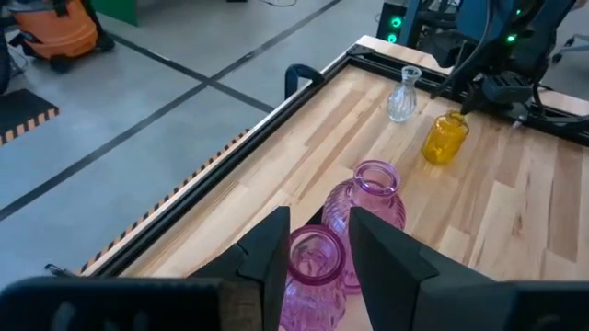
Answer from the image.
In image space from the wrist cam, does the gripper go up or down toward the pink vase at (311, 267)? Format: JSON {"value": "down"}
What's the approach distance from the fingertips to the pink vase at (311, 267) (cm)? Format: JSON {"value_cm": 4}
